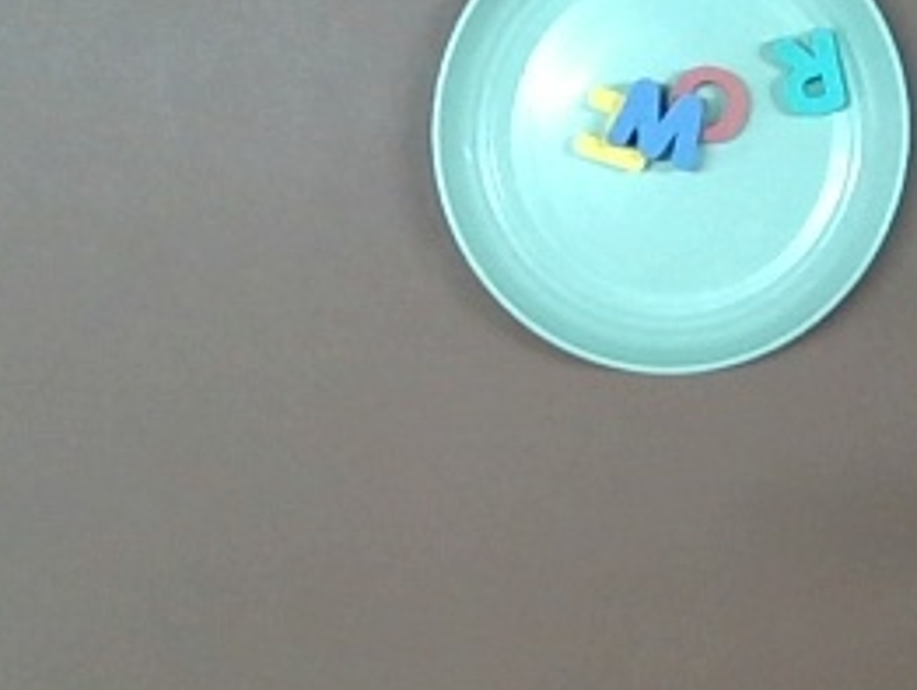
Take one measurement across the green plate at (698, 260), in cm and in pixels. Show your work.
Actual span ≈ 19.9 cm
Edge pixels: (435, 131), (908, 131)
Apparent span = 908 - 435 = 473 px
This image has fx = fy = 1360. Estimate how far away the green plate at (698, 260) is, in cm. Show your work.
Distance = focal length * actual span / apparent span = 1360 * 19.9 / 473 = 57.2 cm
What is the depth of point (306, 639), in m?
0.65
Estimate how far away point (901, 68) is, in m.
0.56
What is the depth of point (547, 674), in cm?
64.7
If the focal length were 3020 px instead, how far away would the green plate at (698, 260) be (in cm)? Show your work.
Distance = focal length * actual span / apparent span = 3020 * 19.9 / 473 = 127.1 cm
